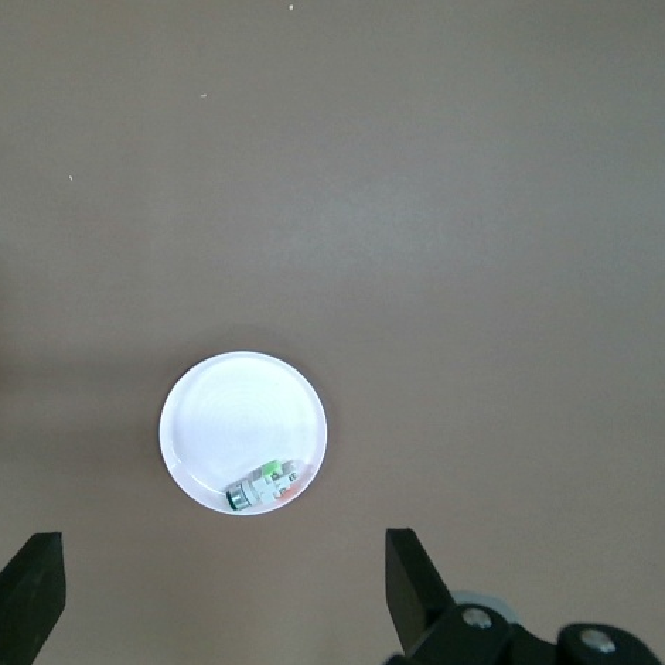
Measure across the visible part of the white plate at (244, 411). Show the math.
Real size: about 18.3 cm
Edge pixels: (160, 432), (326, 432)
Apparent size = 326 - 160 = 166 px
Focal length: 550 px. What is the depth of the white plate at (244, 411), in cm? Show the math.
Distance from the camera = focal length * real size / apparent size = 550 * 18.3 / 166 = 60.6 cm
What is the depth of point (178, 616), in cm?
64.2
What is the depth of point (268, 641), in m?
0.645
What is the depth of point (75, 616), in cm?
64.2
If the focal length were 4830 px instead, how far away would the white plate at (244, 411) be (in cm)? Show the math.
Distance from the camera = focal length * real size / apparent size = 4830 * 18.3 / 166 = 532.5 cm
